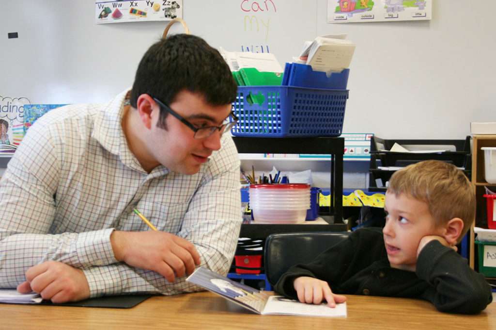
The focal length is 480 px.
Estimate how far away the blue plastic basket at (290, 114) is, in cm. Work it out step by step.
Edges: (233, 109), (345, 109)
Physical size ~ 37.4 cm
Size in the image = 345 - 233 = 112 px
Depth = focal length * physical size / size in the image = 480 * 37.4 / 112 = 160.3 cm
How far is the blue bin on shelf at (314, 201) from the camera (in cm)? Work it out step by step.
Edges: (317, 187), (311, 220)
Physical size ~ 12.6 cm
Size in the image = sqrt((317 - 311)**2 + (220 - 187)**2) = 34 px
Depth = focal length * physical size / size in the image = 480 * 12.6 / 34 = 177.9 cm
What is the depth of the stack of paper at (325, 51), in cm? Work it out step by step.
Edges: (294, 59), (352, 56)
Physical size ~ 18.9 cm
Size in the image = sqrt((352 - 294)**2 + (59 - 56)**2) = 58 px
Depth = focal length * physical size / size in the image = 480 * 18.9 / 58 = 156.4 cm
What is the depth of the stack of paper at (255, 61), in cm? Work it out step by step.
Edges: (224, 59), (280, 65)
Physical size ~ 19.1 cm
Size in the image = sqrt((280 - 224)**2 + (65 - 59)**2) = 56 px
Depth = focal length * physical size / size in the image = 480 * 19.1 / 56 = 163.7 cm
